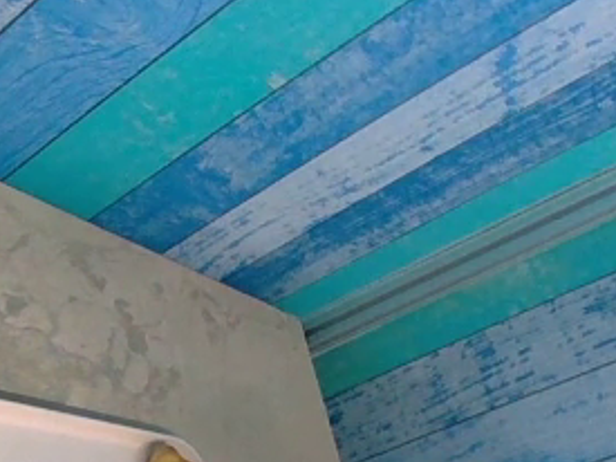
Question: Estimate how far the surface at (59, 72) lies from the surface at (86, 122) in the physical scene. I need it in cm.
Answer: 5.3 centimetres

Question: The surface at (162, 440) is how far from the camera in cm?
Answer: 60.7 centimetres

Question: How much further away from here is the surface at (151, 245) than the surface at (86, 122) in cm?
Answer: 15.4 centimetres

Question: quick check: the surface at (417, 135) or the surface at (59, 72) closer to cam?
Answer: the surface at (59, 72)

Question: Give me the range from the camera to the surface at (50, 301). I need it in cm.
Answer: 58.6 centimetres

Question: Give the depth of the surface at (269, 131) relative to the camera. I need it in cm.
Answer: 68.8 centimetres

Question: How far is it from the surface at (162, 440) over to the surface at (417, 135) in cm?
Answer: 32.9 centimetres

